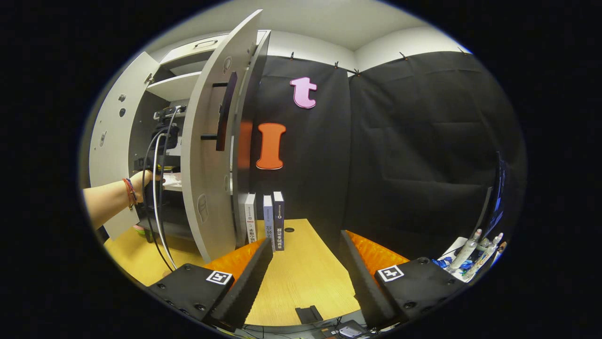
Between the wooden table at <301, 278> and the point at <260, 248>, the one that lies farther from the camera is the wooden table at <301, 278>.
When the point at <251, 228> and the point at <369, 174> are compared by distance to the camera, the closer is the point at <251, 228>.
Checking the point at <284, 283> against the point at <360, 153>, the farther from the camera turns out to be the point at <360, 153>.
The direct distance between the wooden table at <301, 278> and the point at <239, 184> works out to 17 in.
